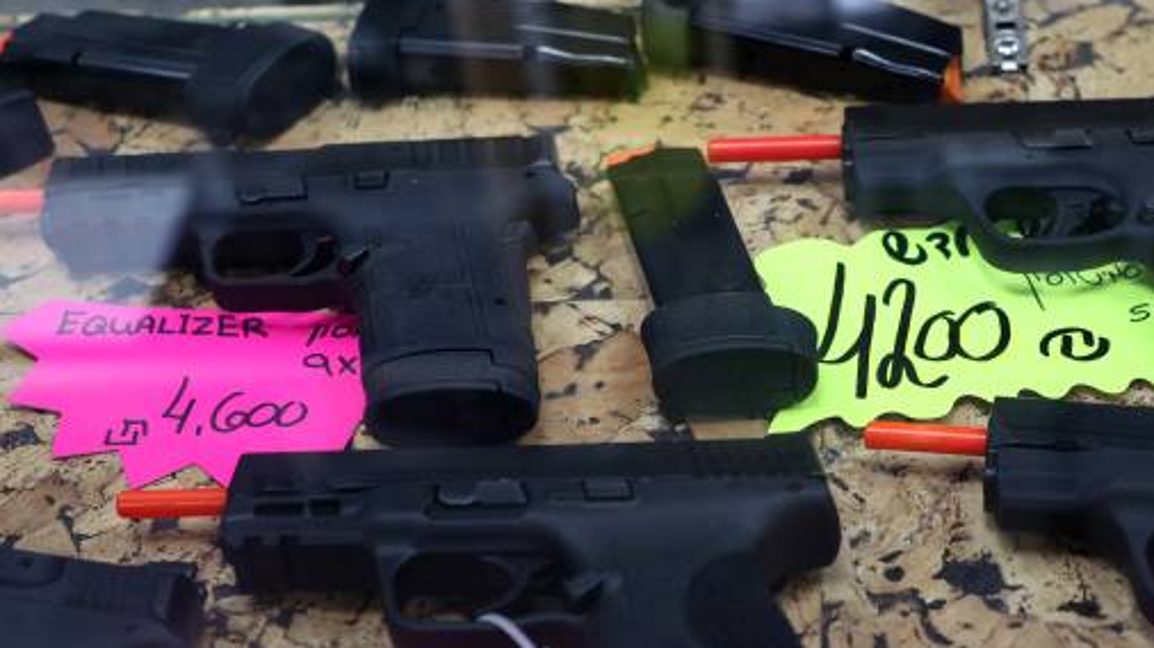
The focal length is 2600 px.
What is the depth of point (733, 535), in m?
0.748
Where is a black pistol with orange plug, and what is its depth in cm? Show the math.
Position in the image: (564, 571)
Endpoints: (126, 496), (797, 640)
Size in pixels = √((797 − 126)² + (640 − 496)²) = 686 px
Actual size ≈ 19.9 cm
Distance = focal length × actual size ÷ size in pixels = 2600 × 19.9 ÷ 686 = 75.4 cm
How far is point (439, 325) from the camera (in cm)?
83.2
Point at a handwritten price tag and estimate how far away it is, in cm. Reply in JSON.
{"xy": [968, 327], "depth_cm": 86.3}
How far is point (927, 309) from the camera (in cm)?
87.2
